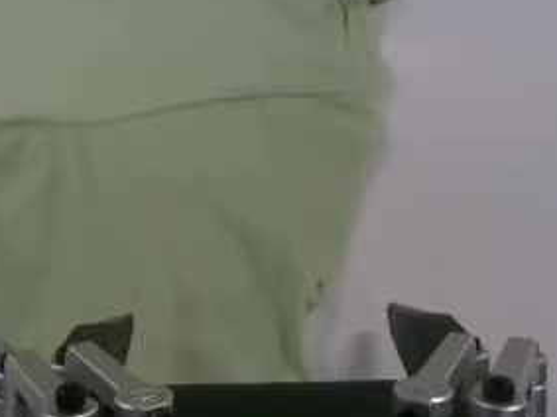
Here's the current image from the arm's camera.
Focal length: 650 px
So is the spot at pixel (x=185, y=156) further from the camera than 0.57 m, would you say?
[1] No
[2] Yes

1

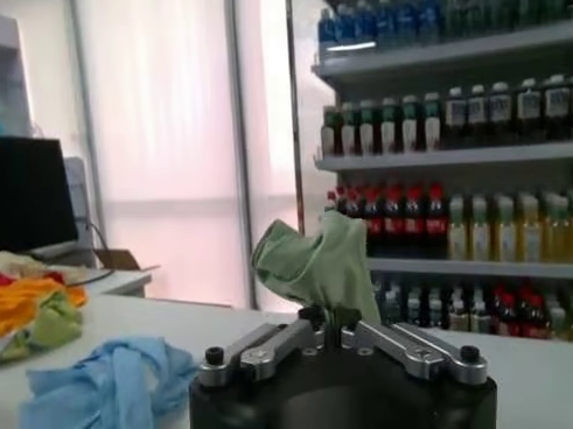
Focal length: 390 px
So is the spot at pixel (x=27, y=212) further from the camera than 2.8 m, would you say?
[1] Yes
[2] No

2

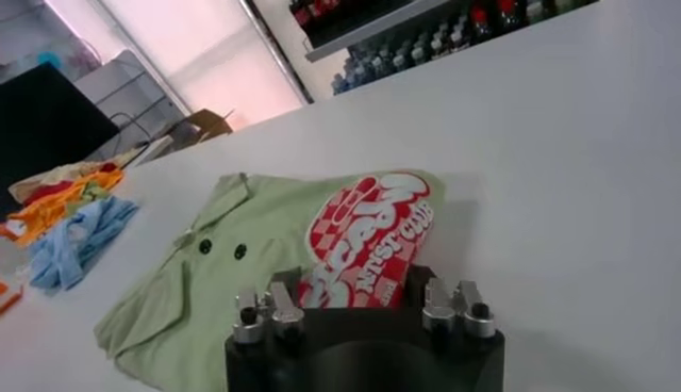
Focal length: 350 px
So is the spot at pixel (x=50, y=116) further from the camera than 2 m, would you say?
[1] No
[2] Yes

1

